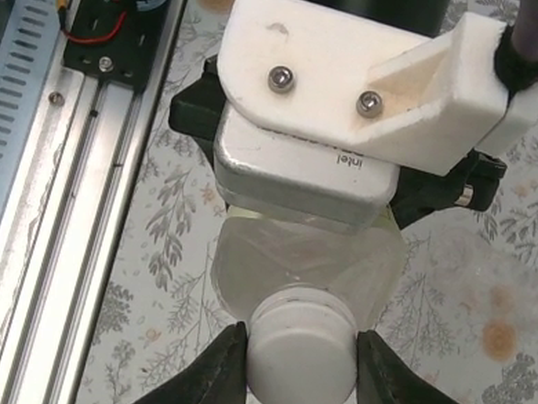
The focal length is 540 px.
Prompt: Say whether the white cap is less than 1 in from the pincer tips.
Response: Yes

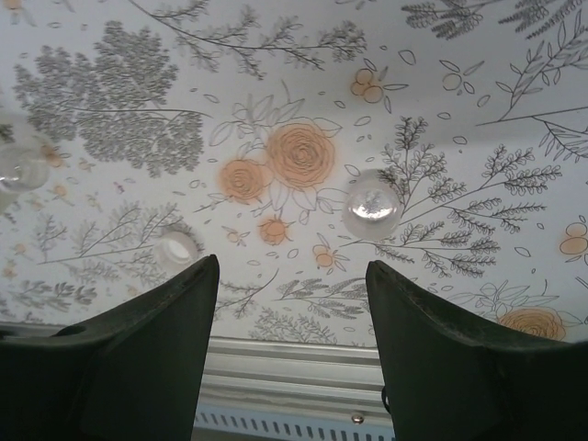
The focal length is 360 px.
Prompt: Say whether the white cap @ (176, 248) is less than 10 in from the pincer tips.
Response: Yes

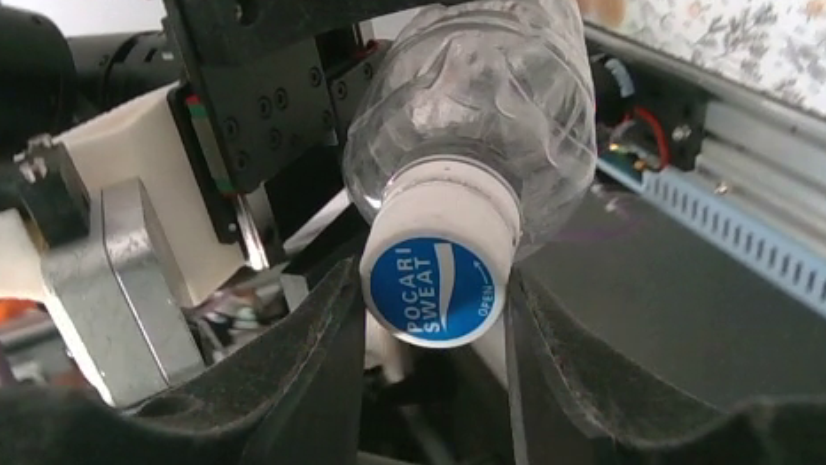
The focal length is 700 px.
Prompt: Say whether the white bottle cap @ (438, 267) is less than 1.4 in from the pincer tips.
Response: Yes

